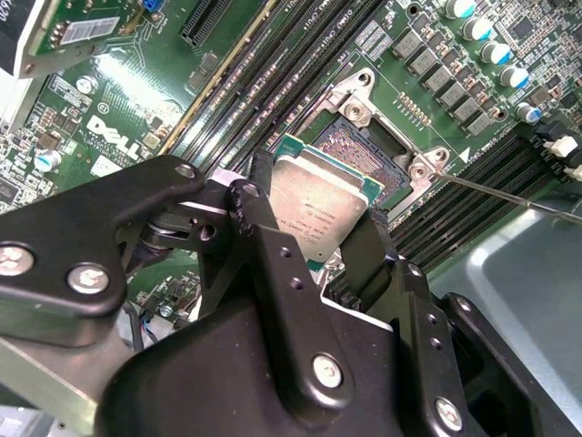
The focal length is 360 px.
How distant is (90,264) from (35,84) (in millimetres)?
134

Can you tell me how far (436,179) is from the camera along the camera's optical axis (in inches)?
7.33

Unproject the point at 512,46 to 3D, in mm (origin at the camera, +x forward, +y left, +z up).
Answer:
(154, -97, 74)

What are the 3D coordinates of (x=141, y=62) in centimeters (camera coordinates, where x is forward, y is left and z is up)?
(15.5, 6.4, 6.7)

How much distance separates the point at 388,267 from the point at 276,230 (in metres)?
0.050

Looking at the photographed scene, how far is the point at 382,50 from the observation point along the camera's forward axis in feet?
0.506

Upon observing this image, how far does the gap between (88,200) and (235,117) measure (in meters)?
0.100

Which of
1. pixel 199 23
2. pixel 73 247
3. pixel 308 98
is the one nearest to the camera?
pixel 73 247

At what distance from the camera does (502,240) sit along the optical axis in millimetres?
204

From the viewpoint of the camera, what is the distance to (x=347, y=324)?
8.8 centimetres

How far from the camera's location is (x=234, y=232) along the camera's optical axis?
11.0cm

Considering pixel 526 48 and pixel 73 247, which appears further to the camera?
pixel 526 48

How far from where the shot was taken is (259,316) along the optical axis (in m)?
0.076

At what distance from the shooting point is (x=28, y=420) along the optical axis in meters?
0.198

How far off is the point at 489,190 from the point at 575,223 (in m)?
0.066

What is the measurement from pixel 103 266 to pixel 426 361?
0.229ft

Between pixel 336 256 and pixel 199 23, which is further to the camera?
pixel 336 256

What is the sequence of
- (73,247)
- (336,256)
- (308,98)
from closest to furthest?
(73,247), (308,98), (336,256)

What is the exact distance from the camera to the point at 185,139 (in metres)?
0.171

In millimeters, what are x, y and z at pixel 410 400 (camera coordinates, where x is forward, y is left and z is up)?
(71, -24, -37)

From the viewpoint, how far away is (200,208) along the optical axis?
10.5 centimetres

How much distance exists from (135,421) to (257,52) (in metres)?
0.143

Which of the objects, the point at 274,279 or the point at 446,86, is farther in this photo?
the point at 446,86
